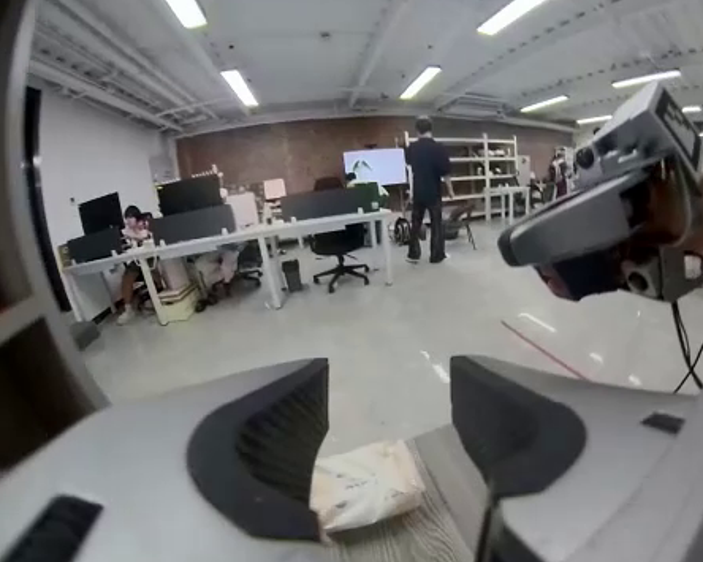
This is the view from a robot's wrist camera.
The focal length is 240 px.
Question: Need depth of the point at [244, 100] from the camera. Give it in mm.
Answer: About 2614 mm from the camera.

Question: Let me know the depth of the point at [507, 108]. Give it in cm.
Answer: Somewhere near 348.2 cm.

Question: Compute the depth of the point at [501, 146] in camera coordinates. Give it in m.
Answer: It's 3.915 m away.

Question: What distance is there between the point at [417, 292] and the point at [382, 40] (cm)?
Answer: Best guess: 269.2 cm.

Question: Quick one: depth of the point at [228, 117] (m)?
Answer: Looks like 3.489 m.

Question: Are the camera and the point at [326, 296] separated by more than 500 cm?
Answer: Nope

